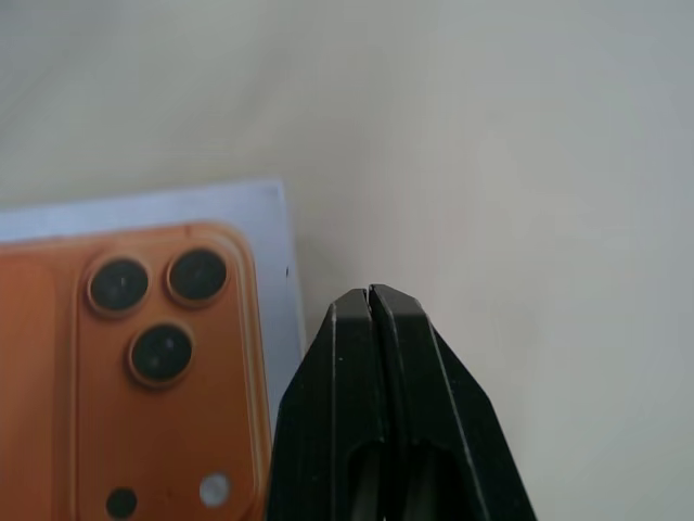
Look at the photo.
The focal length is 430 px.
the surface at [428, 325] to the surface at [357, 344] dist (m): 0.013
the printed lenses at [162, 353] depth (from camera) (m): 0.106
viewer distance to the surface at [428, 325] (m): 0.073
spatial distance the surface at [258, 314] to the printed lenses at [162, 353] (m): 0.026
